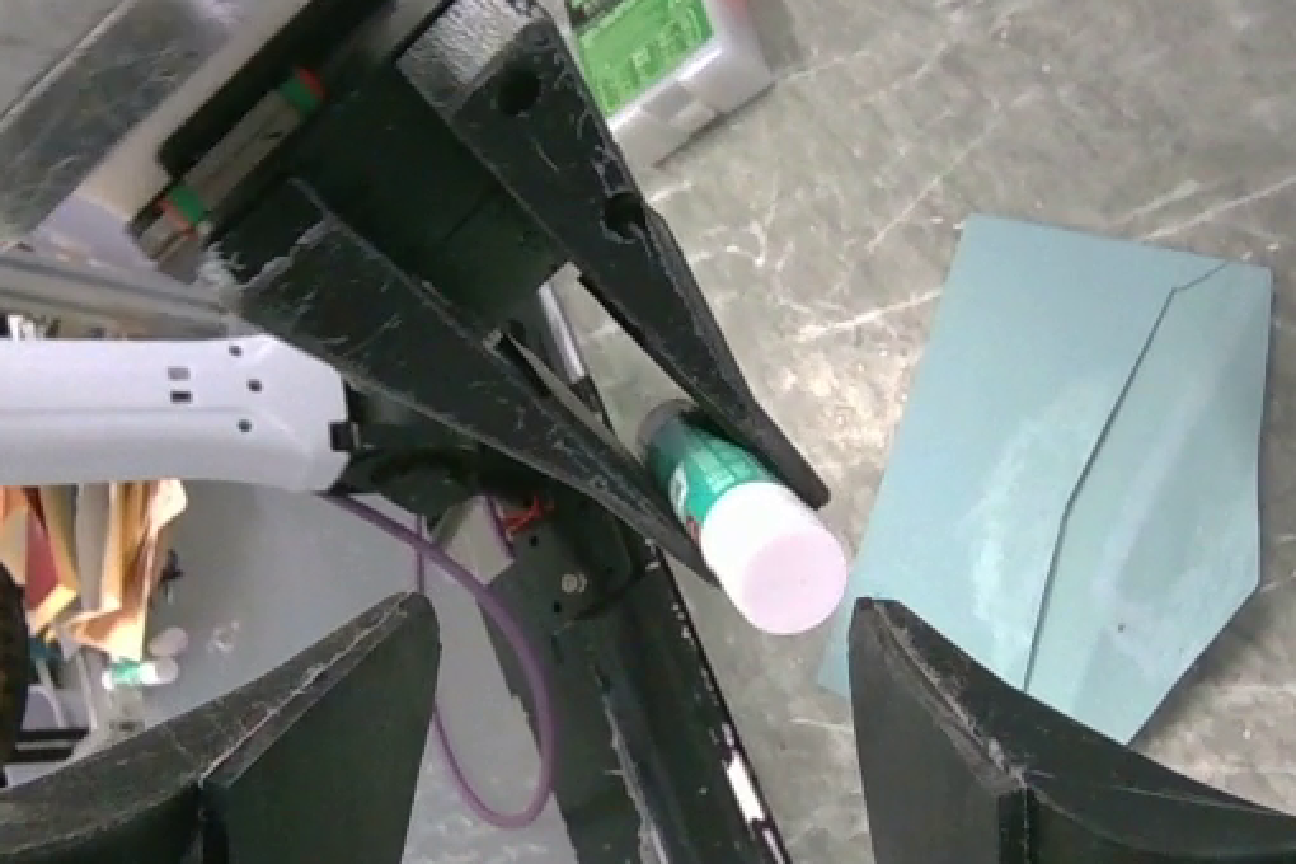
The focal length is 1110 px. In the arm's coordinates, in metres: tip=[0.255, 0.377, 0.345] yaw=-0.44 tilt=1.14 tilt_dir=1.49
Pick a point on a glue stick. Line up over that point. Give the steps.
Glue stick: pixel (773, 555)
Where the gripper would land: (1204, 635)
Error right in the image: about -0.004 m
Error up in the image: about 0.011 m
Image right, in the arm's axes = (cos(yaw), sin(yaw)) = (cos(-0.44), sin(-0.44)) = (0.905, -0.426)
Image up, in the arm's axes = (-sin(yaw), cos(yaw)) = (0.426, 0.905)
Move = error right * image right + error up * image up = -0.004 * (0.905, -0.426) + 0.011 * (0.426, 0.905) = (0.001, 0.012) m
Goal = tip + move = (0.255, 0.377) + (0.001, 0.012) = (0.256, 0.389) m
Length of the move = sqrt(0.001^2 + 0.012^2) = 0.012 m
Lined up before the move (within 0.02 m)? 0.012 < 0.02, so yes
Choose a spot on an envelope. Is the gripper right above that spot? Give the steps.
Envelope: pixel (1058, 537)
Where the gripper would land: (1204, 635)
Error right in the image: about -0.056 m
Error up in the image: about 0.039 m
Image right, in the arm's axes = (cos(yaw), sin(yaw)) = (cos(-0.44), sin(-0.44)) = (0.905, -0.426)
Image up, in the arm's axes = (-sin(yaw), cos(yaw)) = (0.426, 0.905)
Move = error right * image right + error up * image up = -0.056 * (0.905, -0.426) + 0.039 * (0.426, 0.905) = (-0.034, 0.059) m
Goal = tip + move = (0.255, 0.377) + (-0.034, 0.059) = (0.221, 0.436) m
Length of the move = sqrt((-0.034)^2 + 0.059^2) = 0.068 m
Lined up (within 0.02 m)? 0.068 >= 0.02, so no
